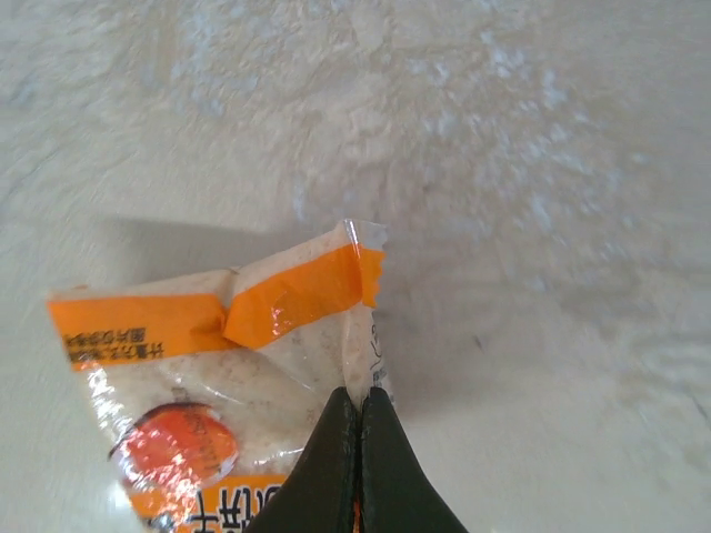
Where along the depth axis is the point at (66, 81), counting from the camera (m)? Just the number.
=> 0.124
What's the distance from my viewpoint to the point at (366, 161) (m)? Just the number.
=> 0.118
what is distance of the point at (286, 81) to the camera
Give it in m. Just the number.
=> 0.118
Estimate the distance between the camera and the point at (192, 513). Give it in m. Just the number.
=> 0.104
